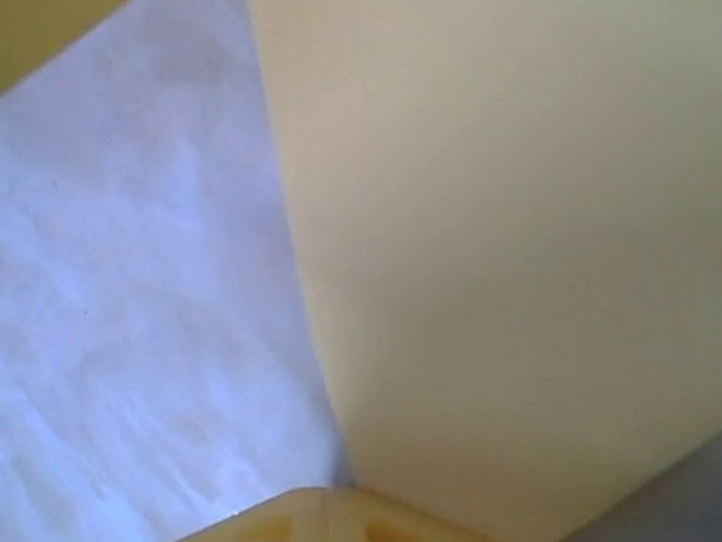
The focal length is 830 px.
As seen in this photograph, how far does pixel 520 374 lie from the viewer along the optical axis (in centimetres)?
7.0

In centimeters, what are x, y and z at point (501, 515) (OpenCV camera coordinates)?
(1.3, 2.2, 7.8)

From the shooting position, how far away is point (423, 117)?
0.221 ft

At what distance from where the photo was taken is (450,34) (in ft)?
0.206

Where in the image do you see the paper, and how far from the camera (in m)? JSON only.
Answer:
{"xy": [604, 125], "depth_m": 0.057}

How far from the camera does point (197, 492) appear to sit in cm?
11.8

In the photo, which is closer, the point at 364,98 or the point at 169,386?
the point at 364,98

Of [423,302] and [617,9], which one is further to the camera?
[423,302]

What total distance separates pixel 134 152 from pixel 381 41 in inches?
1.68

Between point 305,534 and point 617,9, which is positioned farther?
point 305,534

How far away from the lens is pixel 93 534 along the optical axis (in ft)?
0.502

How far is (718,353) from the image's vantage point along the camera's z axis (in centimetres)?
5.8

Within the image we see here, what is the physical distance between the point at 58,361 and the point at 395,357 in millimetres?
77

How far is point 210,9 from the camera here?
0.263 ft

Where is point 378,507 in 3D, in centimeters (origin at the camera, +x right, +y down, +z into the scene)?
(0.2, 2.4, 8.6)

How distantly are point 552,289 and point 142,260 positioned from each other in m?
0.059

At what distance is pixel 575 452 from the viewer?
0.229 feet

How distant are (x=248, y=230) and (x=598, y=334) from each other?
0.131 ft
